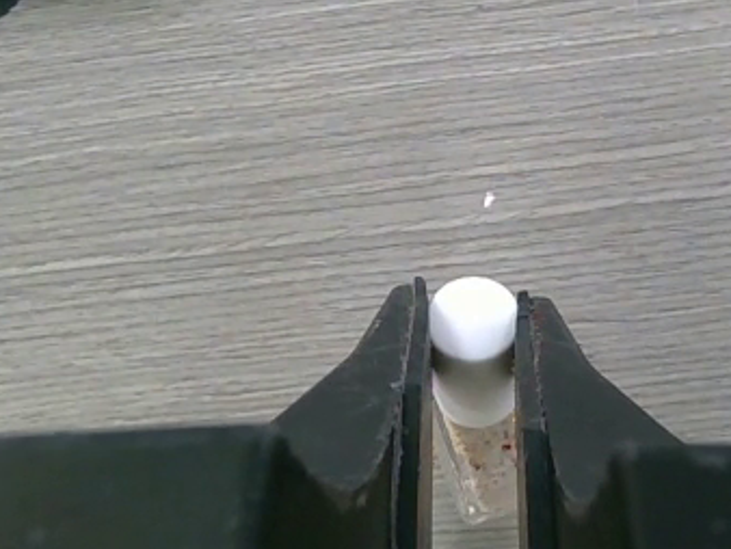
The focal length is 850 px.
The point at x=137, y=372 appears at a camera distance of 235mm.
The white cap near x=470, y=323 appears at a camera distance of 135mm.
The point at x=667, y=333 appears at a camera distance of 203mm.
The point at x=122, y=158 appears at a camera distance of 258mm.
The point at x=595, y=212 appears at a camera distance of 217mm.
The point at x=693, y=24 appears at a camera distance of 228mm.
